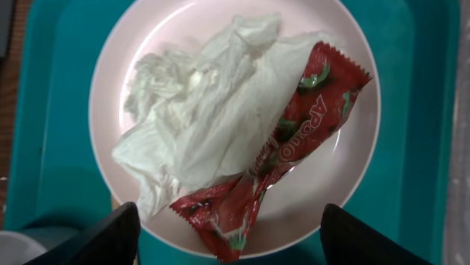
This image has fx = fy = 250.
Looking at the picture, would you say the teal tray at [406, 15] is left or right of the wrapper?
Right.
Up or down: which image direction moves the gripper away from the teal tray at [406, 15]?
Down.
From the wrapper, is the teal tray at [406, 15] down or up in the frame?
Up.
